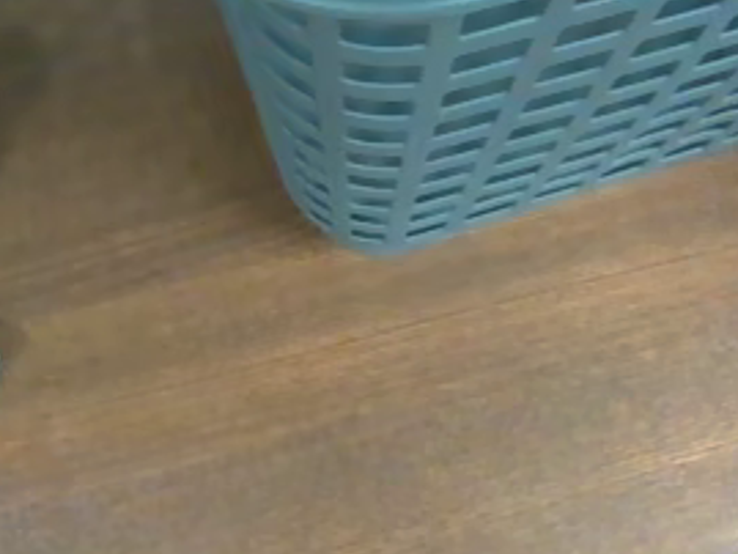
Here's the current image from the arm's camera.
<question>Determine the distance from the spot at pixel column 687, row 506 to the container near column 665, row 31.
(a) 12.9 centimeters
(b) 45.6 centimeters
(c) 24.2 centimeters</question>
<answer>c</answer>
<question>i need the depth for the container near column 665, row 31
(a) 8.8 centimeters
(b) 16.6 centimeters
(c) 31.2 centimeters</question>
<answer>c</answer>
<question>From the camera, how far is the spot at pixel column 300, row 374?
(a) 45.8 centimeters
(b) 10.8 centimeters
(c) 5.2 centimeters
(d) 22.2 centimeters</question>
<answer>a</answer>
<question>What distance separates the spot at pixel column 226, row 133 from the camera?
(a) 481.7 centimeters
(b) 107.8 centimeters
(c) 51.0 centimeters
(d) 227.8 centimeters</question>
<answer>c</answer>
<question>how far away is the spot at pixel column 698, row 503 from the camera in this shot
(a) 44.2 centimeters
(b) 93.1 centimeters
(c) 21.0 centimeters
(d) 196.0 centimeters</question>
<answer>a</answer>
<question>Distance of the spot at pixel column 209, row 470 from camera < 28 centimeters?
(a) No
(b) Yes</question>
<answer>a</answer>
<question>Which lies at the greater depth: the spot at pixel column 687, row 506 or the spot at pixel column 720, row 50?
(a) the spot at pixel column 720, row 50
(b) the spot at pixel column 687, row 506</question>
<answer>b</answer>
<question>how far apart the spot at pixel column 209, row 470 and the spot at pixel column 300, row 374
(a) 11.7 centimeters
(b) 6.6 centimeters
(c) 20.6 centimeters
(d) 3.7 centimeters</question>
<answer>b</answer>
